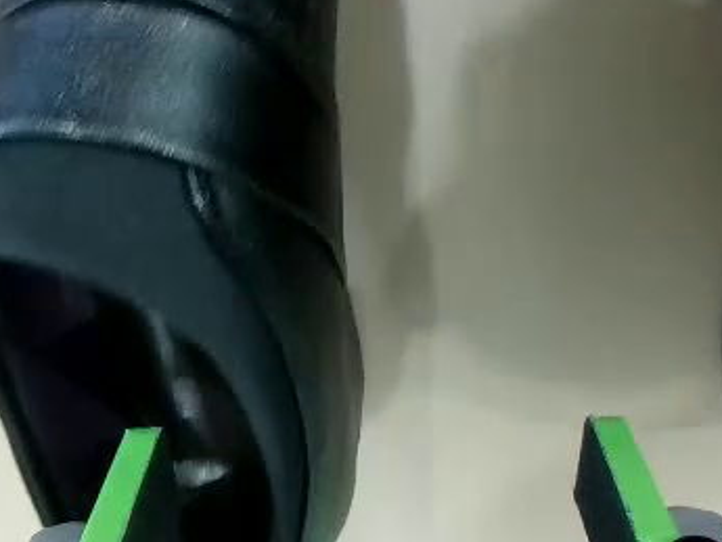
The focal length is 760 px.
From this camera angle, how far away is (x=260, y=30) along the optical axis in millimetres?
117

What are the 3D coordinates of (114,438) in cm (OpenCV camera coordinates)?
(-5.1, 3.5, 15.0)

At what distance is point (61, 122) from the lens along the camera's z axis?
100 millimetres

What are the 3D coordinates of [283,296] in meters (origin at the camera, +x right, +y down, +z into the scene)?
(-0.012, 0.004, 0.114)

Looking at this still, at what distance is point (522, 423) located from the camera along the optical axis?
22.0cm

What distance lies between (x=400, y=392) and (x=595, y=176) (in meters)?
0.085

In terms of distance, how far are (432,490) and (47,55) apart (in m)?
0.182

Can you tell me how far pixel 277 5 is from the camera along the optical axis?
12.0 centimetres

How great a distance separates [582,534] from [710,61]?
0.157 metres

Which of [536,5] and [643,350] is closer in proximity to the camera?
[536,5]

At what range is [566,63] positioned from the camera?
0.561 ft

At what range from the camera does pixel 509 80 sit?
175 mm

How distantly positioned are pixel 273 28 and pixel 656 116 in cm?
10.2

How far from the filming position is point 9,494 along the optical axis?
27.8cm

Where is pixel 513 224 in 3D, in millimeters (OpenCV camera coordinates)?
(39, -12, 192)

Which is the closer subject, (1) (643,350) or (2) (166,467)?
(2) (166,467)

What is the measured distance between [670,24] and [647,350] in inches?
3.55

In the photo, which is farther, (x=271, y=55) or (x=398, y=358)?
(x=398, y=358)

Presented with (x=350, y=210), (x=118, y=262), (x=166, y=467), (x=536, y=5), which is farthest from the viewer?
(x=350, y=210)

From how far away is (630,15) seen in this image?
0.163 m

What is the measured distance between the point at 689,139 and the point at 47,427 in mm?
161

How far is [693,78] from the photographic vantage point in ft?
0.547

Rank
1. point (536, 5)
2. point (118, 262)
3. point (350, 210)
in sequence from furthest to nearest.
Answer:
point (350, 210)
point (536, 5)
point (118, 262)
